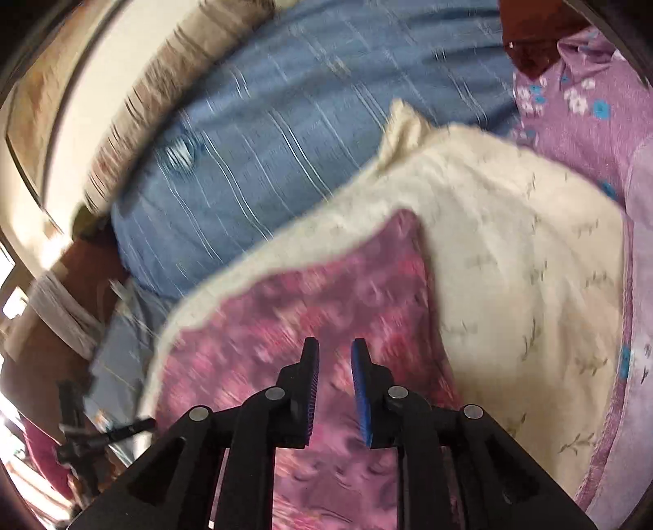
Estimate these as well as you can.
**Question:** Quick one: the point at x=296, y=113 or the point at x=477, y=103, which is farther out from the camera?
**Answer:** The point at x=296, y=113.

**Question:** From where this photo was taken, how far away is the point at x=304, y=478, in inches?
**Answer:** 4.2in.

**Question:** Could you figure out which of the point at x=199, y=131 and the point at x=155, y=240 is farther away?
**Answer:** The point at x=155, y=240.

